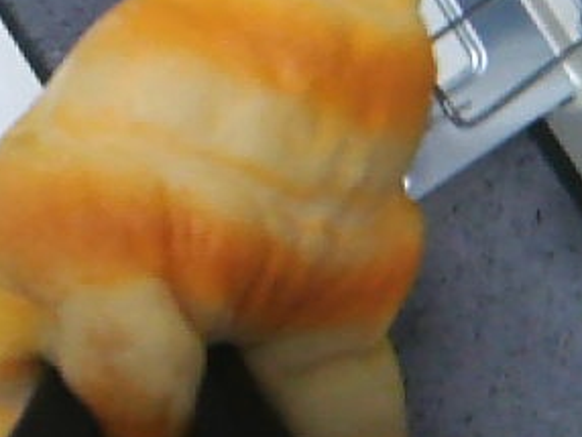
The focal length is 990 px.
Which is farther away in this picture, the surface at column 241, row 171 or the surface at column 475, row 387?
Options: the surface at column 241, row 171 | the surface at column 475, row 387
the surface at column 475, row 387
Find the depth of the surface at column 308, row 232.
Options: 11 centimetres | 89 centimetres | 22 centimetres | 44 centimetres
11 centimetres
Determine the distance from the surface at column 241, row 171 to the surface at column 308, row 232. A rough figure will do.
1 centimetre
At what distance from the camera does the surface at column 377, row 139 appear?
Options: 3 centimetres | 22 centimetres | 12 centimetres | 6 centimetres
12 centimetres
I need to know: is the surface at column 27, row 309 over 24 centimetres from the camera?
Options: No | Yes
No
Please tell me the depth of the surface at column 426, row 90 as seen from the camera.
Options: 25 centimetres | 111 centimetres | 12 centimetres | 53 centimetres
12 centimetres
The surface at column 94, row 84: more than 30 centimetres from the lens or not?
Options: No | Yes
No
